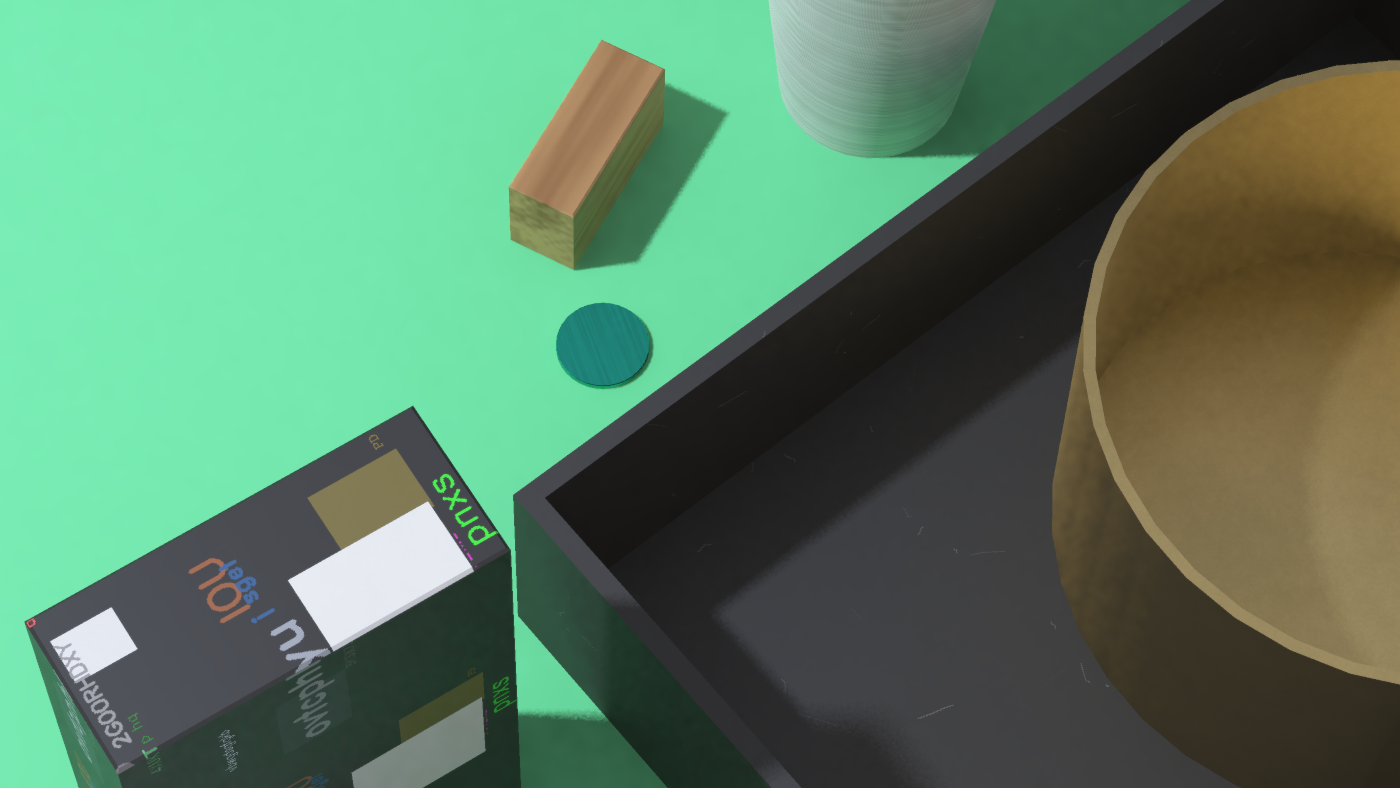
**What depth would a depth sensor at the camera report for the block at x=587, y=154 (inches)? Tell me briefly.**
It's roughly 41.4 inches from the lens.

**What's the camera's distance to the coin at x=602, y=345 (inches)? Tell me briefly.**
The coin at x=602, y=345 sits about 41.6 inches away.

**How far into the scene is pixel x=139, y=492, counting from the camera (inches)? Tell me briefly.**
I'd estimate 40.8 inches.

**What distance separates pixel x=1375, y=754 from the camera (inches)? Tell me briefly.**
37.7 inches from the camera.

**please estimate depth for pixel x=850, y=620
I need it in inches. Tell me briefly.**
That's 40.3 inches.

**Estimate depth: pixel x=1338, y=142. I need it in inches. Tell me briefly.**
40.1 inches, roughly.

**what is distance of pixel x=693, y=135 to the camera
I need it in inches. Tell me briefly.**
42.9 inches from the camera.

